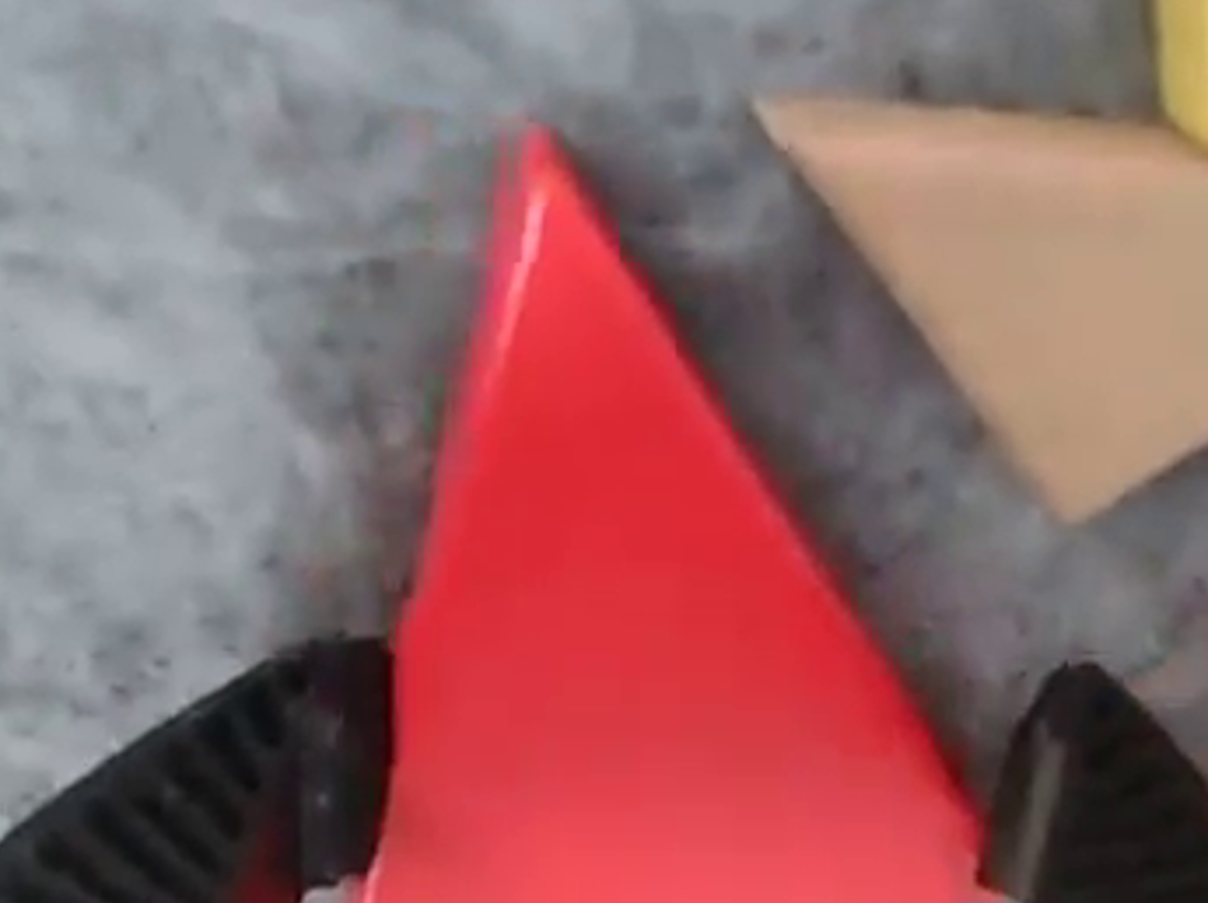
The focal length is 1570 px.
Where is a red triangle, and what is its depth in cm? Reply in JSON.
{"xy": [632, 750], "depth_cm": 11.3}
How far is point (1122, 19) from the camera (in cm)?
9.4
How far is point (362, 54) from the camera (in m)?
0.10
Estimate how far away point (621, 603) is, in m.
0.11
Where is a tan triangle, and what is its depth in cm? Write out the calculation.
Pixel: (1122, 295)
Opposite edges: (1128, 491), (1166, 132)
Span in the image = sqrt((1166 - 1128)^2 + (491 - 132)^2) = 361 px
Real span: about 2.3 cm
Distance = focal length * real span / span in the image = 1570 * 2.3 / 361 = 10.0 cm
